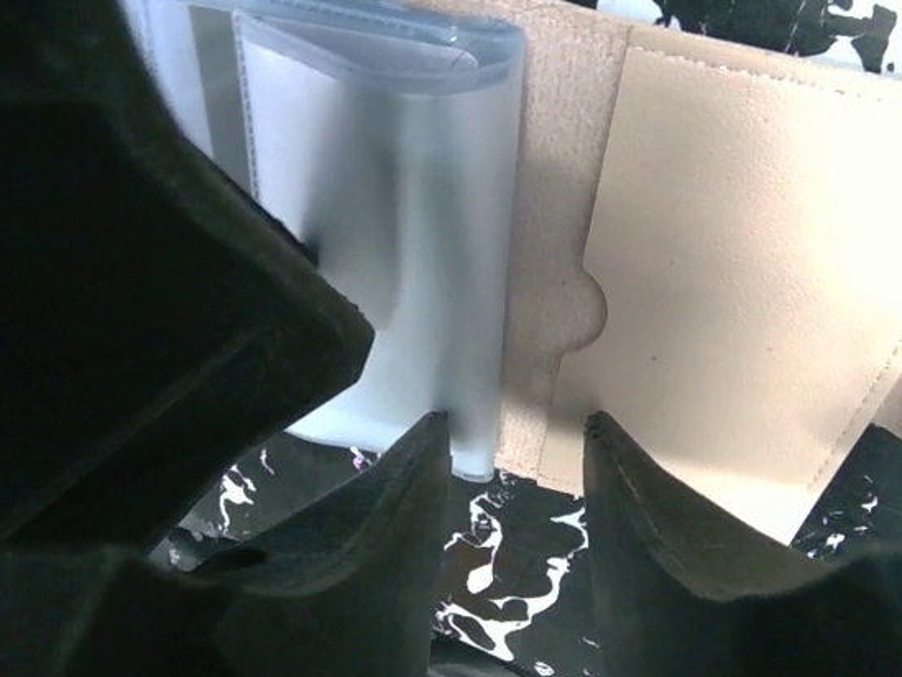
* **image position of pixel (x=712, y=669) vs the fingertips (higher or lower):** Lower.
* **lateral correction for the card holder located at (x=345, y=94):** Left 1 in.
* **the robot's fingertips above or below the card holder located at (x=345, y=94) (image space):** Below.
